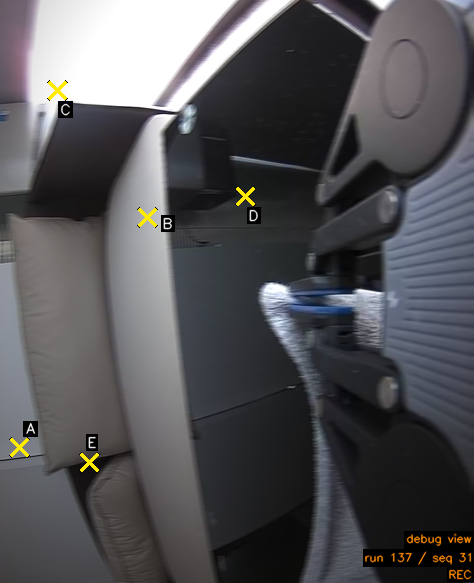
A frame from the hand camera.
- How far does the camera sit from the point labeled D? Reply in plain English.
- The point labeled D sits about 273 mm away.
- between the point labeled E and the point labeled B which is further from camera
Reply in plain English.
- The point labeled E lies farther out.
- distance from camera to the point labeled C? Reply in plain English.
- Somewhere near 1076 mm.
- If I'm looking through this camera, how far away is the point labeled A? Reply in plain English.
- I'd estimate 1145 mm.
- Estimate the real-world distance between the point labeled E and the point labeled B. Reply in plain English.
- ~1160 mm
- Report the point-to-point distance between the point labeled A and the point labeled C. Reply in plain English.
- ~1740 mm
